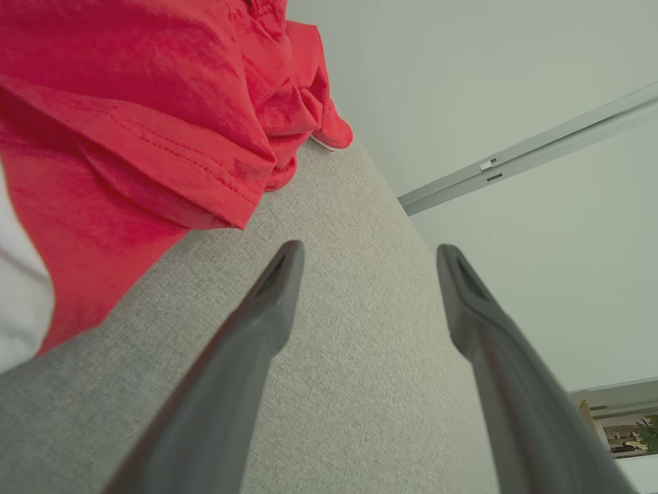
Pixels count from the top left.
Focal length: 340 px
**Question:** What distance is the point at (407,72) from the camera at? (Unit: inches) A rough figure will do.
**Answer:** 22 in.

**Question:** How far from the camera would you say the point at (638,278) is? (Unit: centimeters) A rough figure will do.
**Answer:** 72 cm.

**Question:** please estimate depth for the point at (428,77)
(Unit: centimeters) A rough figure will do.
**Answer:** 56 cm.

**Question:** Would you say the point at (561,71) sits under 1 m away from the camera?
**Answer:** Yes.

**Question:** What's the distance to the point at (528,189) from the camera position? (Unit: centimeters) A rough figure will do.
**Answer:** 65 cm.

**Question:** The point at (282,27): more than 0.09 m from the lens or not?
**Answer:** Yes.

